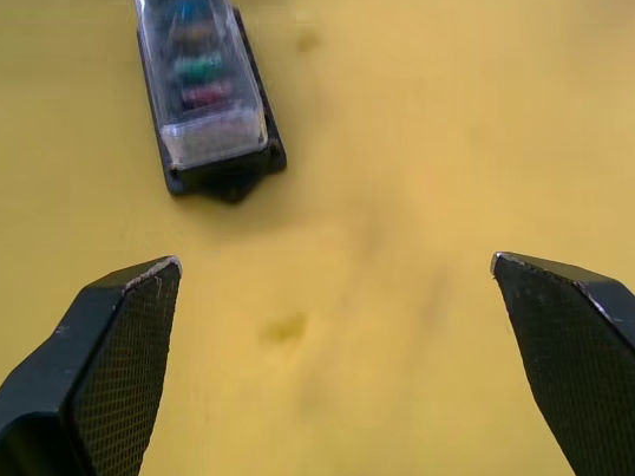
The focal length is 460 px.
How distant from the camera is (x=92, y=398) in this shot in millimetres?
60

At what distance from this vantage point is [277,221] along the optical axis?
189mm

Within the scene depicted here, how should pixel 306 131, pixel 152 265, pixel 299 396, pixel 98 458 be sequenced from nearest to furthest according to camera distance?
pixel 98 458 < pixel 152 265 < pixel 299 396 < pixel 306 131

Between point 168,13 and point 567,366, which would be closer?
point 567,366

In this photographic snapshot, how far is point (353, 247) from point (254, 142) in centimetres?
5.8

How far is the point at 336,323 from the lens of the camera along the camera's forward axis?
172 mm

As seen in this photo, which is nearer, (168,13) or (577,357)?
(577,357)

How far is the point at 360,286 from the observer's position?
17.7 cm

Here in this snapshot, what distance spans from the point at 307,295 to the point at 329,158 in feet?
0.20

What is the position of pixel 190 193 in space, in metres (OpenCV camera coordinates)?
(-0.054, -0.019, 0.192)

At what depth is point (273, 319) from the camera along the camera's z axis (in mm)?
172

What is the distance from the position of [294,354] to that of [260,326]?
0.02 metres

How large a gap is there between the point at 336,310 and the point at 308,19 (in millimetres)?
152

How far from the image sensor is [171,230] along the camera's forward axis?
0.19 metres

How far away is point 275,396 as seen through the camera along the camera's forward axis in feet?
0.52

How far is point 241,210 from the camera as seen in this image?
0.627ft

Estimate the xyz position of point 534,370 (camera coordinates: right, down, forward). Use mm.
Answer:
(41, 25, 89)
